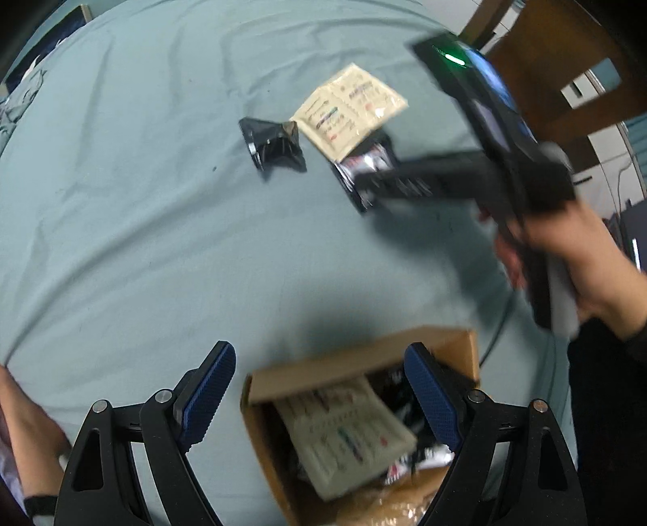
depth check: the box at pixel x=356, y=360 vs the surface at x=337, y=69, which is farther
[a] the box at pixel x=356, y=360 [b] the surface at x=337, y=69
[b]
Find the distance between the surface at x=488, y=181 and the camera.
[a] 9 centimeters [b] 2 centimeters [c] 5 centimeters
[a]
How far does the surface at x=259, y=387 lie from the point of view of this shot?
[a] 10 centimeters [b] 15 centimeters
[b]
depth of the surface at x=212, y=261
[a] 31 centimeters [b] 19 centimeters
[b]
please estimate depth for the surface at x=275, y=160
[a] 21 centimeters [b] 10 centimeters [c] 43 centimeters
[a]
